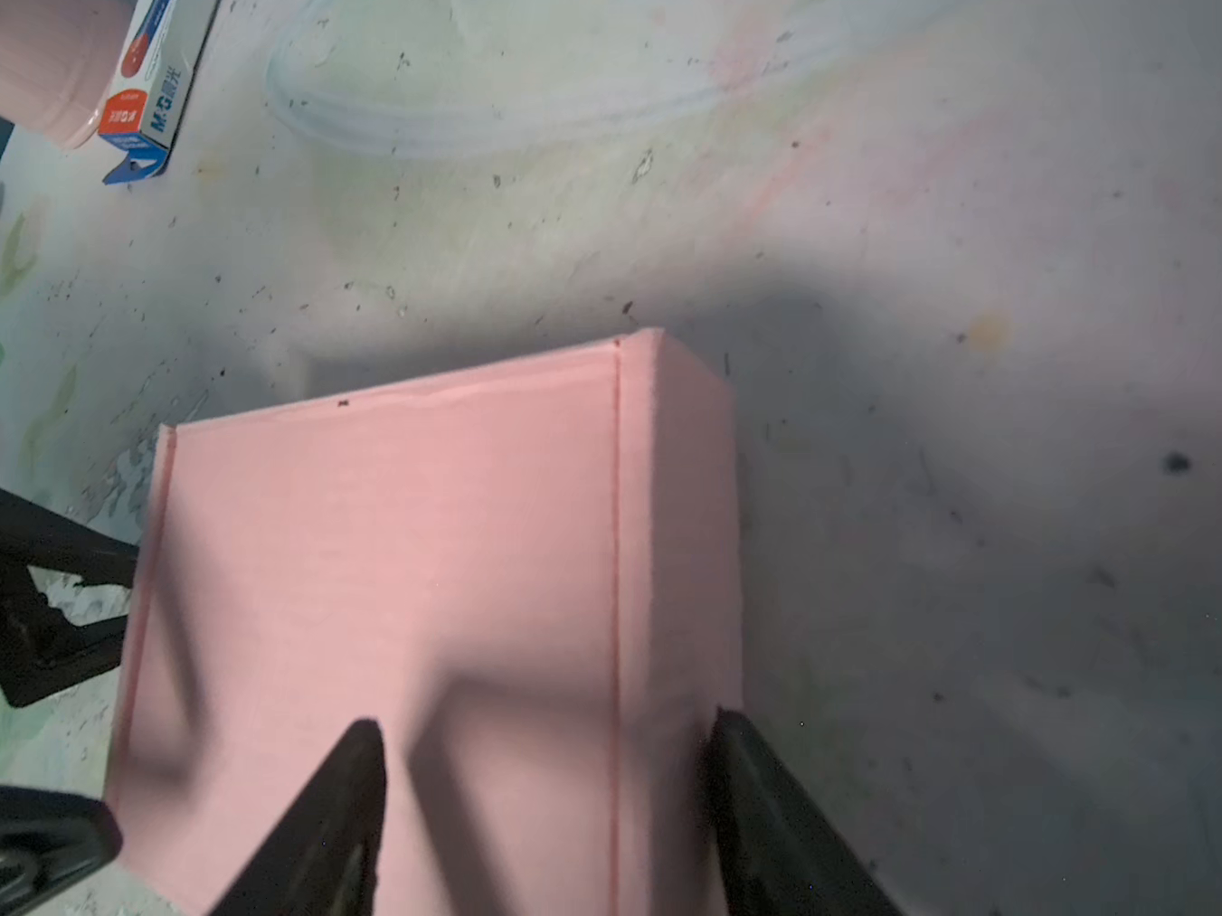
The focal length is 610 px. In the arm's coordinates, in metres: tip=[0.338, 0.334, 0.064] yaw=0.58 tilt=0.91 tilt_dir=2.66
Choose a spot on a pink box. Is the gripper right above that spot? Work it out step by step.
Pink box: at (445, 556)
Going straight down, the gripper lands at: (529, 749)
Offset right in the image ≈ -0.013 m
Offset up in the image ≈ 0.028 m
Image right, in the arm's axes = (cos(yaw), sin(yaw)) = (cos(0.58), sin(0.58)) = (0.836, 0.548)
Image up, in the arm's axes = (-sin(yaw), cos(yaw)) = (-0.548, 0.836)
Move = offset right × image right + offset up × image up = -0.013 × (0.836, 0.548) + 0.028 × (-0.548, 0.836) = (-0.026, 0.016) m
New position = tip + move = (0.338, 0.334) + (-0.026, 0.016) = (0.312, 0.350) m
Length of the move = √((-0.026)² + 0.016²) = 0.031 m
Lined up (within 0.02 m)? 0.031 ≥ 0.02, so no
